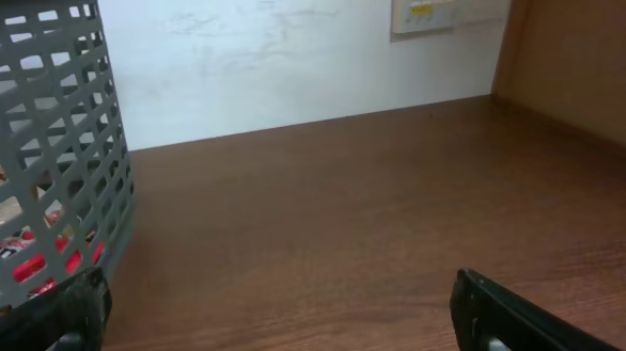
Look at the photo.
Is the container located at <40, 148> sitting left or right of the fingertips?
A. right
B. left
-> B
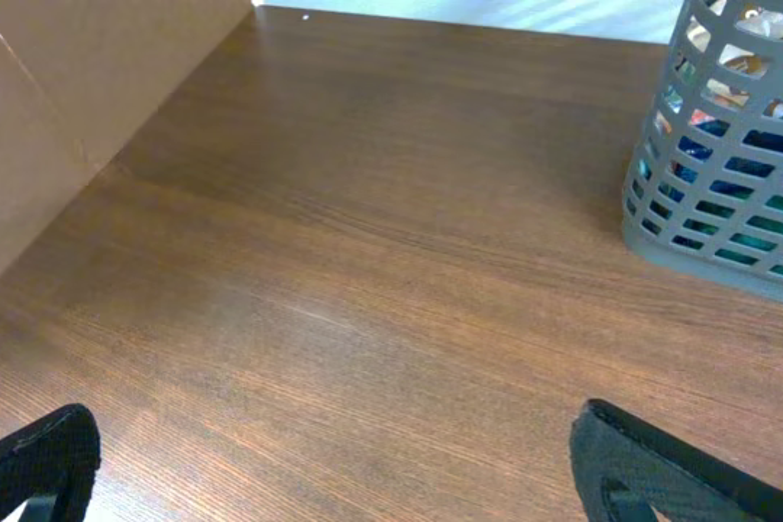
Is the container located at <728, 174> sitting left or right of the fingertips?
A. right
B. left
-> A
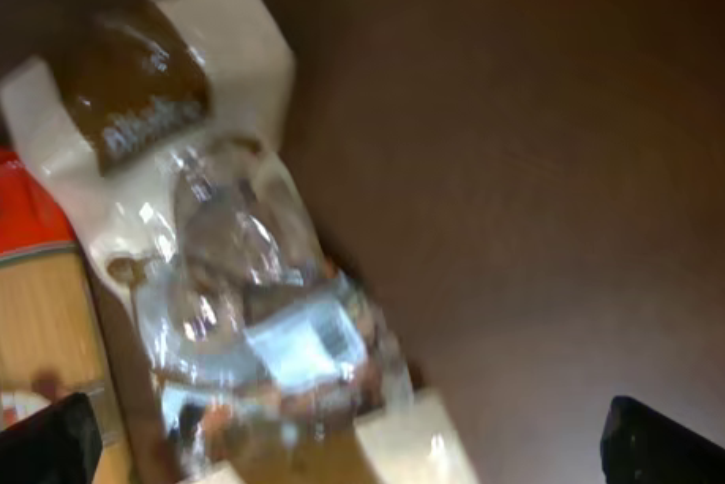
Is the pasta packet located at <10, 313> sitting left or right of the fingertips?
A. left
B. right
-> A
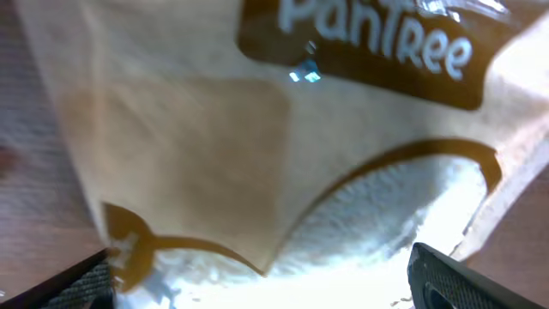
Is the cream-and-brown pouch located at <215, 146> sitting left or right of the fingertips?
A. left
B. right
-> A
